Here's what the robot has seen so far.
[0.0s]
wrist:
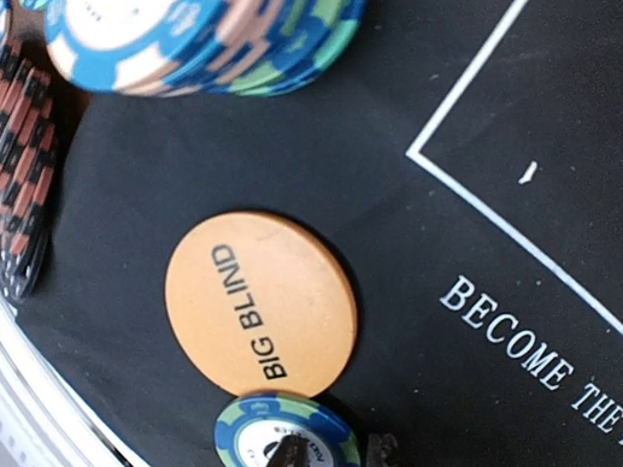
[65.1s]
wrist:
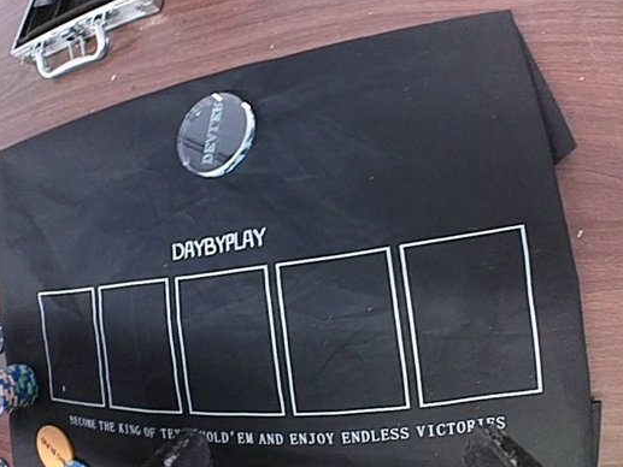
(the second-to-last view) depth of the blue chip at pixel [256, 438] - 0.095 metres
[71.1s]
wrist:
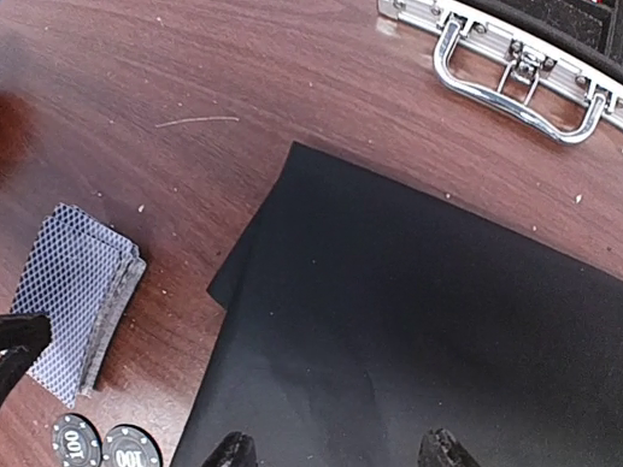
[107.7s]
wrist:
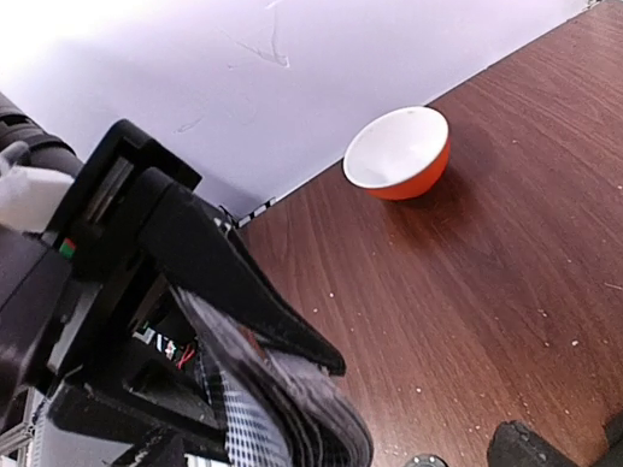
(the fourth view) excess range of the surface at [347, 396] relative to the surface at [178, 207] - 0.222 metres
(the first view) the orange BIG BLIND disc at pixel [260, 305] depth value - 0.090 metres
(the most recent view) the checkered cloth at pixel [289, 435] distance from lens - 0.086 metres
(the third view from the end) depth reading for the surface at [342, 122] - 0.252 metres
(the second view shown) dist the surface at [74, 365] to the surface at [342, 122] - 0.285 metres
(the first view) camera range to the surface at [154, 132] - 0.093 metres
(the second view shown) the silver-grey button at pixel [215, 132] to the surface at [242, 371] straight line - 0.161 metres
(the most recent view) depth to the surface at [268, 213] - 0.562 metres
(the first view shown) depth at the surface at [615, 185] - 0.064 metres
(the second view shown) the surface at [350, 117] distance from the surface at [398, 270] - 0.100 metres
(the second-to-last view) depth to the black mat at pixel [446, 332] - 0.182 metres
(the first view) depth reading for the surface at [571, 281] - 0.070 metres
